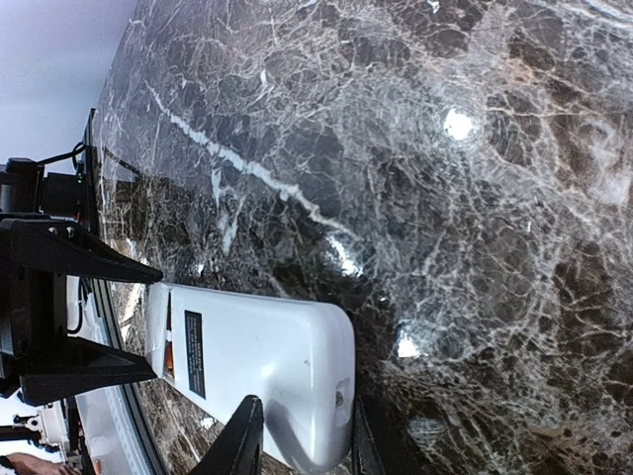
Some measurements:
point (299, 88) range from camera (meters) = 0.123
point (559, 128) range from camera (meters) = 0.062
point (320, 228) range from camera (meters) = 0.112
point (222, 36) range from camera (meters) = 0.172
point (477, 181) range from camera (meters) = 0.077
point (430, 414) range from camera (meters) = 0.081
